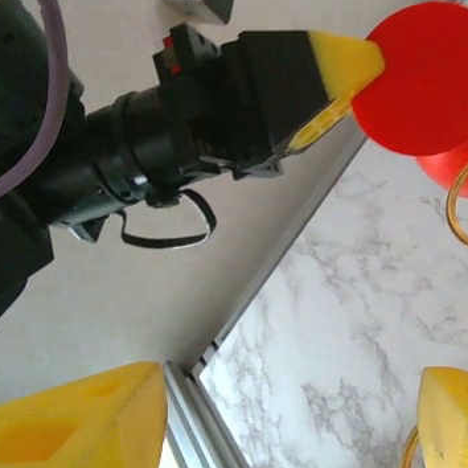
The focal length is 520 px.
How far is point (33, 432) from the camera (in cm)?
7.2
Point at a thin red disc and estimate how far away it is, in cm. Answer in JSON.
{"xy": [438, 93], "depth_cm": 24.2}
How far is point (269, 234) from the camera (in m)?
0.810
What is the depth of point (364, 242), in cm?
65.0
